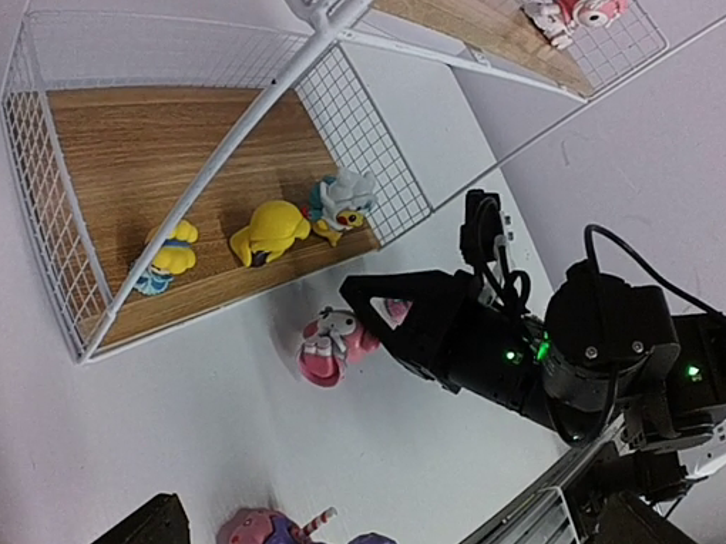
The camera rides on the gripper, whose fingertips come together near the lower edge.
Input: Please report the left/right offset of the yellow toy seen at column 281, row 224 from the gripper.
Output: left: 7.5 centimetres
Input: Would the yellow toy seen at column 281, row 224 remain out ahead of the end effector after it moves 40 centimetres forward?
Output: nope
